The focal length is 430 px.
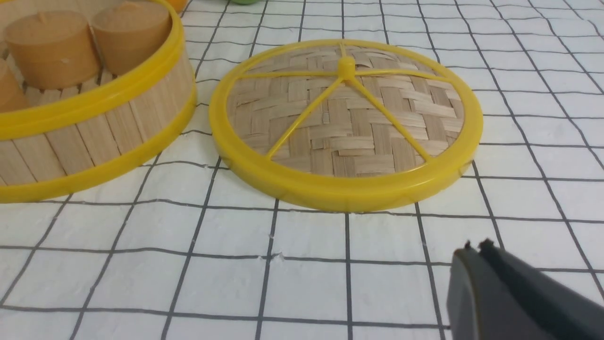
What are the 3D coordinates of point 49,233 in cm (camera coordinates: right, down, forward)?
(-17.5, 4.2, 29.7)

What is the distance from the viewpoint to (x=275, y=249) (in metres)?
0.28

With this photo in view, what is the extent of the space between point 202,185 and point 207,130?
0.227 ft

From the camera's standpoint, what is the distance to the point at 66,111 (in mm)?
281

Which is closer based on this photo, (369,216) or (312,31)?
(369,216)

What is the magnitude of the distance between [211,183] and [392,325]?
16.9 cm

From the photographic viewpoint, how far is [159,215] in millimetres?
309

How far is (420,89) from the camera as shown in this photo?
0.37 m

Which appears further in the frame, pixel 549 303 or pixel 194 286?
pixel 194 286

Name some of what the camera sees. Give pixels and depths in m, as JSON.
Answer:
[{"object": "basket", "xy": [94, 137], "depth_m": 0.303}, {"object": "lid", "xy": [345, 124], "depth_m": 0.334}]

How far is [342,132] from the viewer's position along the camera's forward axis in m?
0.33

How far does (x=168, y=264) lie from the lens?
0.28 m

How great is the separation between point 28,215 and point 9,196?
0.02m

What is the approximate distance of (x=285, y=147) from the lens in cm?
32.3

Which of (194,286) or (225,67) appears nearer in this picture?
(194,286)

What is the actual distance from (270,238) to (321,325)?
71 mm

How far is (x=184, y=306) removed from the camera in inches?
10.11

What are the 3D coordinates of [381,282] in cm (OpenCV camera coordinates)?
(4.8, 6.8, 26.6)
